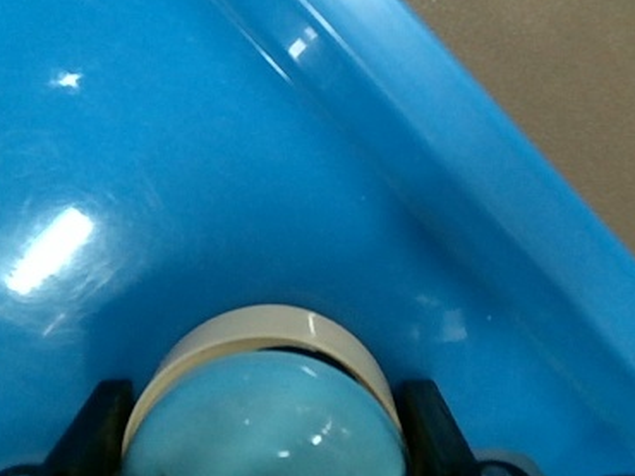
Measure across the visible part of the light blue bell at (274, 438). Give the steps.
Physical size ~ 5.5 cm
Endpoints: (124, 438), (405, 438)
Size in pixels = 405 - 124 = 281 px
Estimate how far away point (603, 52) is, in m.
0.145
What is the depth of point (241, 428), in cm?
12.0
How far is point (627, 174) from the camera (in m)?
0.147
